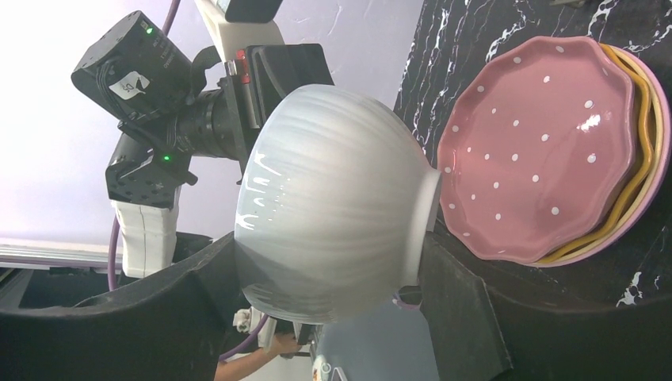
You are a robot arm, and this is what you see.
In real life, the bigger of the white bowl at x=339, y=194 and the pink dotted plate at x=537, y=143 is the pink dotted plate.
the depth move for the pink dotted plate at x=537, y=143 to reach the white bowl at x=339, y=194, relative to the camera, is closer
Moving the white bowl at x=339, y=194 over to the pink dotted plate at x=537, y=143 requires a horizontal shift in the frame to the right.
